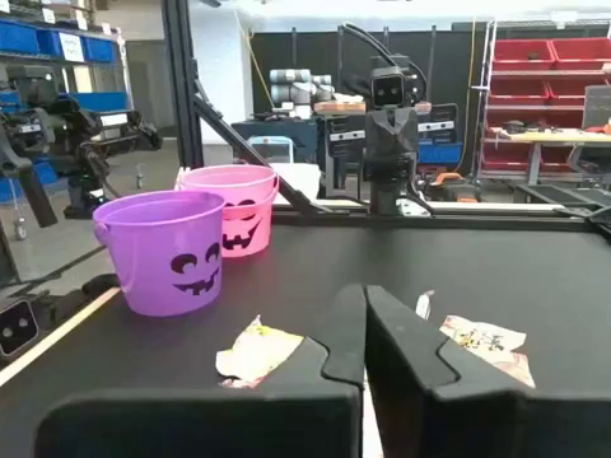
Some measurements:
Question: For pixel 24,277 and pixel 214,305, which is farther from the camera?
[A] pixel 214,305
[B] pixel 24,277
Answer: [B]

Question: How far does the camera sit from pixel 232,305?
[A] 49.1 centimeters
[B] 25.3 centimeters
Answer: [A]

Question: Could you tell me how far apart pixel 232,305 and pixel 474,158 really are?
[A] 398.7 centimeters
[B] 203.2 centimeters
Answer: [A]

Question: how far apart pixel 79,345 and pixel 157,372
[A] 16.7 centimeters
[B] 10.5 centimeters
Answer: [B]

